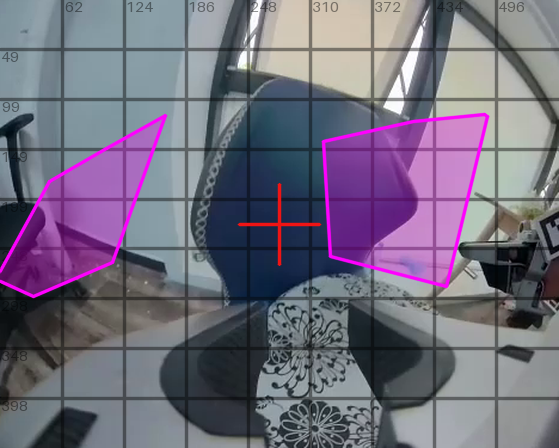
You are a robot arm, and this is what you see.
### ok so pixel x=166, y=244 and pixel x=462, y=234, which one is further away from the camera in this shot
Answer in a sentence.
The more distant is pixel x=462, y=234.

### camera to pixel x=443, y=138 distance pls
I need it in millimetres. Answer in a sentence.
Pixel x=443, y=138 sits about 665 mm away.

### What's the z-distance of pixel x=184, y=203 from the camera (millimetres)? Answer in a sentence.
The depth is 654 mm.

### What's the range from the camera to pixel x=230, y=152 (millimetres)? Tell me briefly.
Roughly 192 mm.

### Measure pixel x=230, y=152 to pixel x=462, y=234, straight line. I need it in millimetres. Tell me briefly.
approx 1621 mm

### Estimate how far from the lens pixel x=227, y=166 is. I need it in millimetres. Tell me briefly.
195 mm.

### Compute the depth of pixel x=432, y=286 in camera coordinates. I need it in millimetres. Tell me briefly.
Close to 911 mm.

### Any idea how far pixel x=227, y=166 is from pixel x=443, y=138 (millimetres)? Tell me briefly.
roughly 1107 mm

